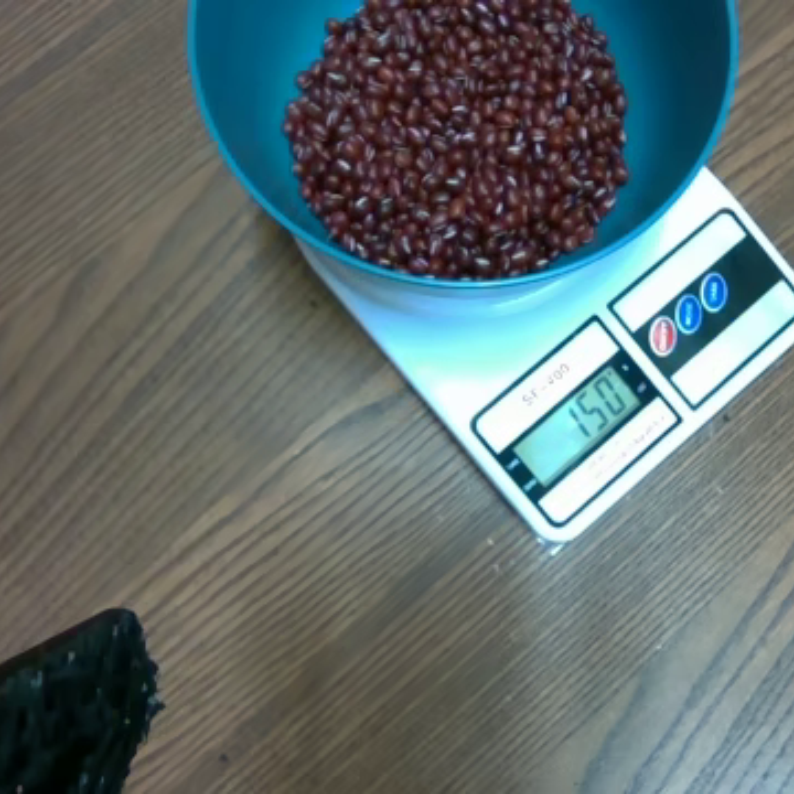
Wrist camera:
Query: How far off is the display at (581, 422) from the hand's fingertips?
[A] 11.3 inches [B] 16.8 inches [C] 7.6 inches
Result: C
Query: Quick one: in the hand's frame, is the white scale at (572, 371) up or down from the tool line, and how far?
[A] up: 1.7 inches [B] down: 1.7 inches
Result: B
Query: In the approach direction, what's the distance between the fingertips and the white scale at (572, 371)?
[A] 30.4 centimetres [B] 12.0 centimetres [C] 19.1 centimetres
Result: C
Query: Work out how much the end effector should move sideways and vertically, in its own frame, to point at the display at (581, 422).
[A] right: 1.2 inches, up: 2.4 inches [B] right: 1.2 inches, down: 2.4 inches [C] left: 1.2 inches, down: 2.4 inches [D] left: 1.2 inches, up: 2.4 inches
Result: B
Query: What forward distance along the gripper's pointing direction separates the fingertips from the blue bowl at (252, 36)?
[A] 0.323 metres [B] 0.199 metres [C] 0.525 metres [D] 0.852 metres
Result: B
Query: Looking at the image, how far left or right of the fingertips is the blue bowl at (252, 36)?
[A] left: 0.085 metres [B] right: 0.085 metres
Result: A
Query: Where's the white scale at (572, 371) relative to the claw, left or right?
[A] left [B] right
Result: B
